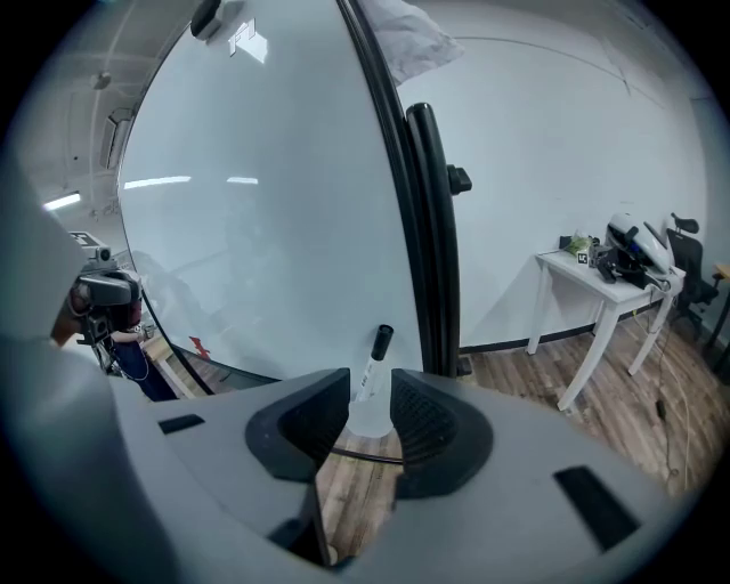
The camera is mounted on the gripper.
For the point at (499, 170) and the marker, which is farther from the camera?
Answer: the point at (499, 170)
